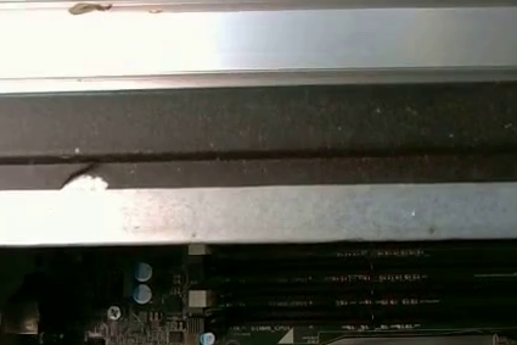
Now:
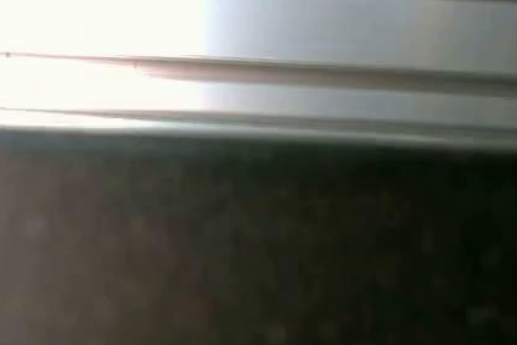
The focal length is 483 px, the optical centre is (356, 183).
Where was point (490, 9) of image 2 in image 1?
[480, 14]
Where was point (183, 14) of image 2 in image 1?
[222, 36]
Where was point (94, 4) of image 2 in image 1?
[146, 32]
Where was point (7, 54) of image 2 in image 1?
[79, 78]
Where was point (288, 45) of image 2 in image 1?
[313, 56]
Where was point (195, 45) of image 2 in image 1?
[234, 61]
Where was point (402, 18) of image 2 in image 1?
[406, 27]
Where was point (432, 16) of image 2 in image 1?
[431, 24]
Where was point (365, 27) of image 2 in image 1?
[376, 36]
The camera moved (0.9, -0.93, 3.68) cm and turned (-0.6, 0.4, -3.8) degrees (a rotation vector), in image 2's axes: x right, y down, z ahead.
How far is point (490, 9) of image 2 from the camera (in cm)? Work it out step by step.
Match in image 1: (480, 14)
Lens distortion: small
Corrected for the turn = (480, 14) rotated by (0.6, -0.4, 3.8) degrees = (488, 17)
Parallax in y = 17 − 9 = 8 px, too small to triangulate
Depth ≈ 19.5 cm
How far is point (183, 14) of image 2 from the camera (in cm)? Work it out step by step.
Match in image 1: (222, 36)
Lens distortion: small
Corrected for the turn = (222, 36) rotated by (0.6, -0.4, 3.8) degrees = (228, 21)
Parallax in x = 228 − 183 = 45 px
Pixels from centre = 228 − 356 = -128 px
Depth = (focal length × move right − pixels from centre × move ahead) ÷ parallax = (483 × 0.9 − (-128) × 3.68) ÷ 45 = (434.7 − (-471.04)) ÷ 45 = 905.74 ÷ 45 = 20.1 cm
